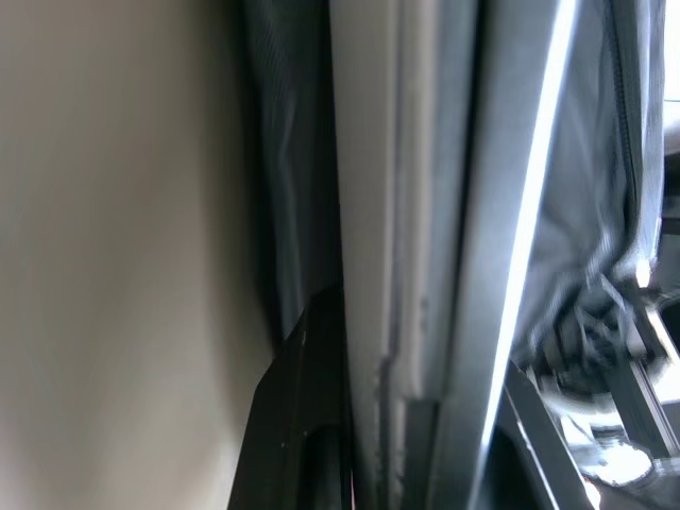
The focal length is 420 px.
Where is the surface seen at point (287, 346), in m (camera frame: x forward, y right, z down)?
(0.070, -0.009, 0.015)

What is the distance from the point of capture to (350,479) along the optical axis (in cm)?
6.1

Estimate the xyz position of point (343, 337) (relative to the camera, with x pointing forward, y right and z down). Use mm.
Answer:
(68, 0, 13)

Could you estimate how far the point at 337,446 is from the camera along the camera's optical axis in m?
0.060

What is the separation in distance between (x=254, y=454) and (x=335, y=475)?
1.2 centimetres

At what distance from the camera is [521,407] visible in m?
0.065

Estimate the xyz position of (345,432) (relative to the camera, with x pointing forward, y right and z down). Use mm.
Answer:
(61, 1, 26)

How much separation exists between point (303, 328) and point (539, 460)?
4.0cm

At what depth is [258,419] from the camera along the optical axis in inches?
2.42

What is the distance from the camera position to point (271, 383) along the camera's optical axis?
66 millimetres

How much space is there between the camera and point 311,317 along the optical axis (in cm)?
7.3

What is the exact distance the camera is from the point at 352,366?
0.196ft

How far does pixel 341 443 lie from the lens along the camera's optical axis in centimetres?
6.0

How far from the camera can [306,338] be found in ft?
0.231
